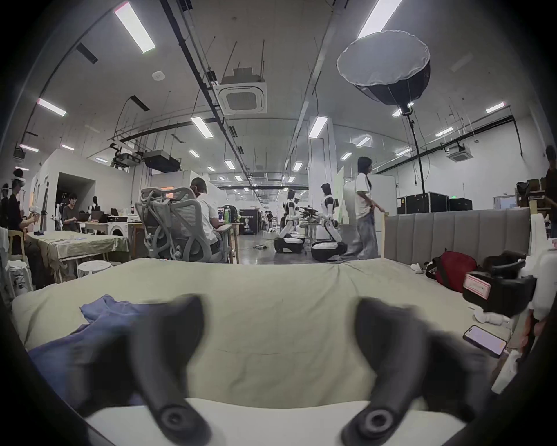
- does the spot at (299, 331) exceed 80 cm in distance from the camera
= Nope
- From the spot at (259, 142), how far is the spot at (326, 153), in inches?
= 128
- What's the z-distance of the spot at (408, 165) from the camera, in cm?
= 571
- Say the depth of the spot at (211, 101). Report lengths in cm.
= 303
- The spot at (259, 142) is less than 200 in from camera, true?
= Nope
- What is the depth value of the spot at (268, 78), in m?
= 3.65
